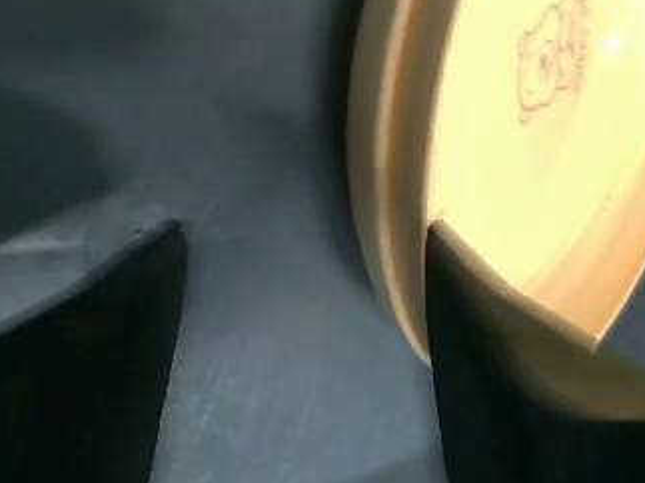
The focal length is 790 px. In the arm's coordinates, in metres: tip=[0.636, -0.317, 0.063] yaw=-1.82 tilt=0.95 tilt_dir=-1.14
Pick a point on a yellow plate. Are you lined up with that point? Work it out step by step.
Yellow plate: pixel (552, 6)
Spot straight below the gripper: (208, 191)
Offset right in the image ~ 0.112 m
Offset up in the image ~ 0.027 m
Image right, in the arm's axes = (cos(yaw), sin(yaw)) = (cos(-1.82), sin(-1.82)) = (-0.247, -0.969)
Image up, in the arm's axes = (-sin(yaw), cos(yaw)) = (0.969, -0.247)
Move = offset right * image right + offset up * image up = 0.112 * (-0.247, -0.969) + 0.027 * (0.969, -0.247) = (-0.002, -0.115) m
New position = tip + move = (0.636, -0.317) + (-0.002, -0.115) = (0.634, -0.432) m
Distance to move = sqrt((-0.002)**2 + (-0.115)**2) = 0.115 m
Lined up (within 0.02 m)? 0.115 >= 0.02, so no
